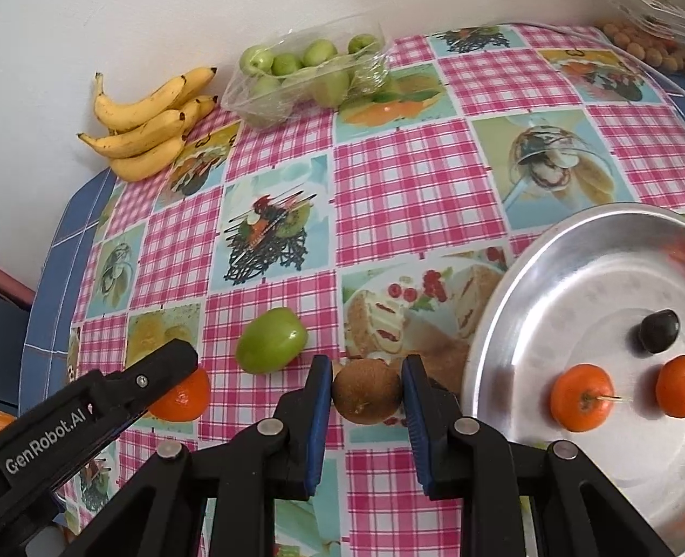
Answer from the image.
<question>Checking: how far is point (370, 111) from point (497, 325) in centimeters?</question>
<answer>24.3 centimetres</answer>
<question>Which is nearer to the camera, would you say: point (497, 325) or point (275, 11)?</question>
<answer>point (497, 325)</answer>
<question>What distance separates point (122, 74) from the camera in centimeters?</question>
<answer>35.8 centimetres</answer>
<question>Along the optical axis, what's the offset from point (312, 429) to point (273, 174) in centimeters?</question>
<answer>22.4 centimetres</answer>
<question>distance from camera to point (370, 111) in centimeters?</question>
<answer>29.8 centimetres</answer>
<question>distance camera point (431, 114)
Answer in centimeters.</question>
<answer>26.9 centimetres</answer>
